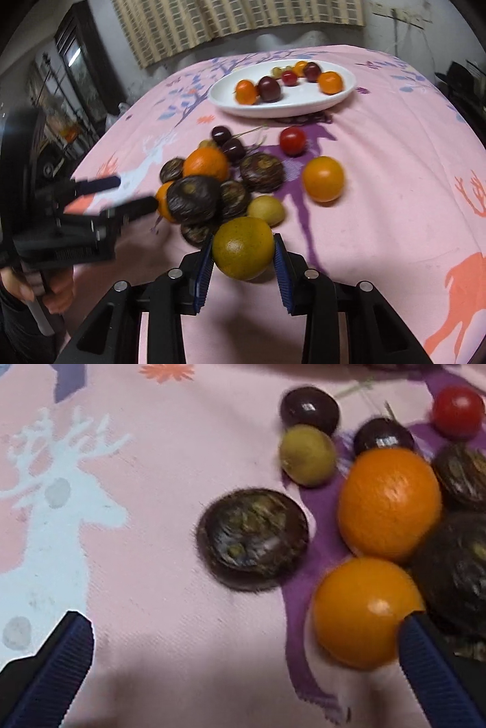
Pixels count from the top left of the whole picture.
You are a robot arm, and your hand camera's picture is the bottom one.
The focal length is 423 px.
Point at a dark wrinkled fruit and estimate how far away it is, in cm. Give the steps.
Location: (254, 538)
Endpoints: (210, 572), (296, 503)
Size in the image = √((296 - 210)² + (572 - 503)²) = 110 px
Physical size ≈ 4.1 cm
Depth = focal length × physical size / size in the image = 423 × 4.1 / 110 = 15.8 cm
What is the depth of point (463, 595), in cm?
11.1
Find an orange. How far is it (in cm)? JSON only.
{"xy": [364, 610], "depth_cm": 12.3}
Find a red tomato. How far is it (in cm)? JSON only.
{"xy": [458, 411], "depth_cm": 20.1}
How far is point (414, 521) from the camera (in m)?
0.140
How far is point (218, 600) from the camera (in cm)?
15.7
